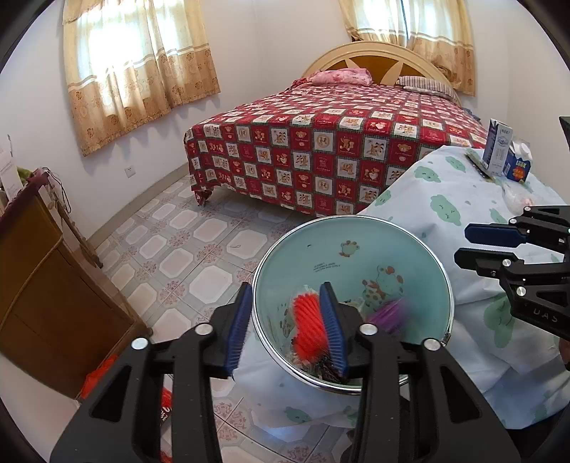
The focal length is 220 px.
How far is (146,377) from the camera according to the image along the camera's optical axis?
0.164ft

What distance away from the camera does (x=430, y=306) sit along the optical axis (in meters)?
0.215

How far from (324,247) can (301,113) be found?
0.732m

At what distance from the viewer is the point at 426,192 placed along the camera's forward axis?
29.4 centimetres

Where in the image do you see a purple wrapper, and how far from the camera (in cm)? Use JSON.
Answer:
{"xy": [387, 313], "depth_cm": 27.2}

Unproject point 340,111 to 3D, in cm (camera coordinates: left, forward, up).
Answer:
(-21.8, 75.9, 48.8)

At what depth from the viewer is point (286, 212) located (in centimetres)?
131.6

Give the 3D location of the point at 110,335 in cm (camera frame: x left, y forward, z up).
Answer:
(71.5, 61.3, -41.4)

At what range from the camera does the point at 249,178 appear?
111.4cm

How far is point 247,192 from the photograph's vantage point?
1198 millimetres

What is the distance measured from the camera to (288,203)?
1.078 meters

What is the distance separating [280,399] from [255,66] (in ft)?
10.503

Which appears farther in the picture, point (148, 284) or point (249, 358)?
point (148, 284)

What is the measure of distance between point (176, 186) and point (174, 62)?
49.49 inches

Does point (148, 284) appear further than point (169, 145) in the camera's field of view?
No

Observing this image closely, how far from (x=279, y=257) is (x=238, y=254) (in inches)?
34.85

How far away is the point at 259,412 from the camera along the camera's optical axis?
0.323 metres

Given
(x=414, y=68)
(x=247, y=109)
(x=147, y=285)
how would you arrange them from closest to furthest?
(x=147, y=285)
(x=247, y=109)
(x=414, y=68)
